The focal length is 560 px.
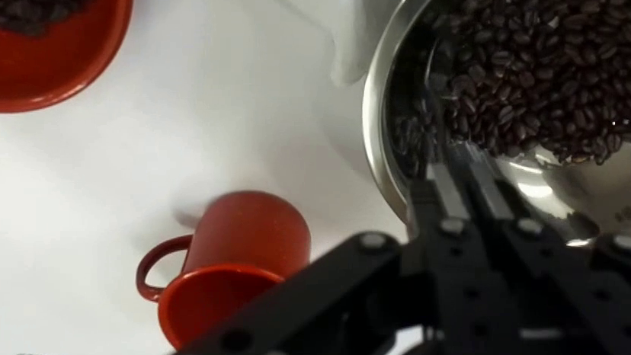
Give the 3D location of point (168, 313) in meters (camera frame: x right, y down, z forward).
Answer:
(-0.085, 0.079, 0.339)

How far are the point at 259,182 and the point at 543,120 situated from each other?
18.5 cm

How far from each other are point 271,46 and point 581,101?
0.180 metres

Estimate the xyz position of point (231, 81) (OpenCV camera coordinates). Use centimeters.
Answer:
(-5.1, -5.9, 34.1)

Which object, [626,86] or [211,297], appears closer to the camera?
[626,86]

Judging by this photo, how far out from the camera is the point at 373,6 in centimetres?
27.2

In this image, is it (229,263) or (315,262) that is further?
(229,263)

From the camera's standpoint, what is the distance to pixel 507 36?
0.291 m

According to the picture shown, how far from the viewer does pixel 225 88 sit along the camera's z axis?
1.129 ft

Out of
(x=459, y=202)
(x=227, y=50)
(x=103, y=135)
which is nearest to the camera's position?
(x=459, y=202)

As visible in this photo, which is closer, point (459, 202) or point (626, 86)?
point (459, 202)

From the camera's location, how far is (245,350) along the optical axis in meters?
0.093

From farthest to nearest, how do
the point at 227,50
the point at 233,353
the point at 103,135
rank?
the point at 103,135, the point at 227,50, the point at 233,353

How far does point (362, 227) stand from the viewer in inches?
15.57

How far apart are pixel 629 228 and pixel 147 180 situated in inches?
11.61

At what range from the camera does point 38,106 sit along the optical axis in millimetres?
296

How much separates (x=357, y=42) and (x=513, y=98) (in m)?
0.099

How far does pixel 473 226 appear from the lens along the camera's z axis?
130 mm

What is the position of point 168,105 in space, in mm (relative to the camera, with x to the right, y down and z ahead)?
(-91, -45, 354)

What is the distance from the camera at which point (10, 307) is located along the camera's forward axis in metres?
0.462

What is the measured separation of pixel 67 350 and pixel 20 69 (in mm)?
272

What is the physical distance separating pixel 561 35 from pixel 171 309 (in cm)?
27.1

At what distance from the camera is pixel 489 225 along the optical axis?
0.449 feet
